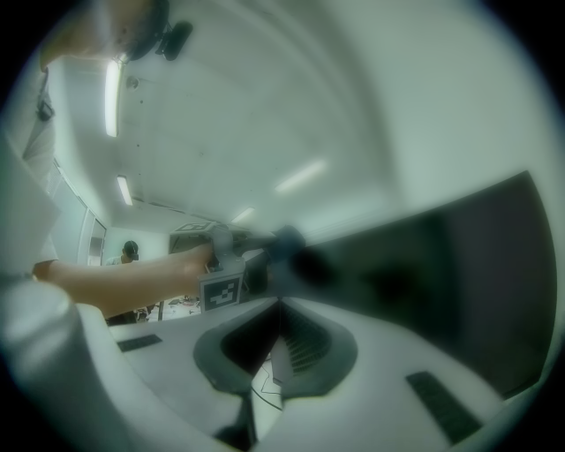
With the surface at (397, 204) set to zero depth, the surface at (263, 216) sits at 2.90 m.
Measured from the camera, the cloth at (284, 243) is 0.26 m away.
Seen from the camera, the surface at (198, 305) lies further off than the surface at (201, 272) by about 1.37 m.
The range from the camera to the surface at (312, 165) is 2.13 m.
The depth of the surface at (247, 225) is 5.83 m.
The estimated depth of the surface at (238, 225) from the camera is 5.73 m.
